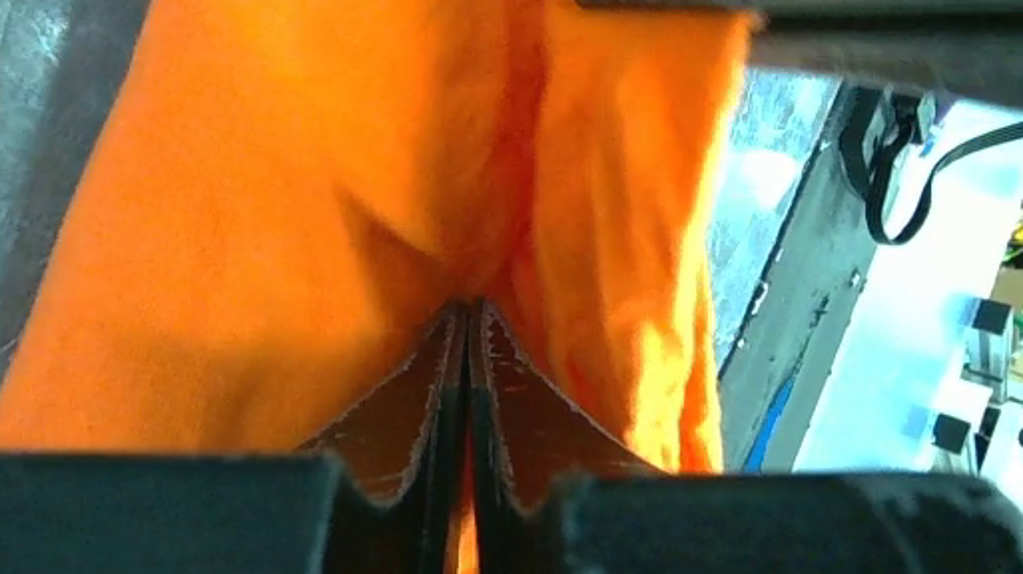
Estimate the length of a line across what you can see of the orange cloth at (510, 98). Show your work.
Physical size ~ 7.1 cm
Edge pixels: (123, 86), (731, 105)
Size in the image = sqrt((731 - 123)**2 + (105 - 86)**2) = 608 px
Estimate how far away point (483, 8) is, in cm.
12.0
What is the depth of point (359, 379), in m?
0.122
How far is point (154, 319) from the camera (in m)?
0.100
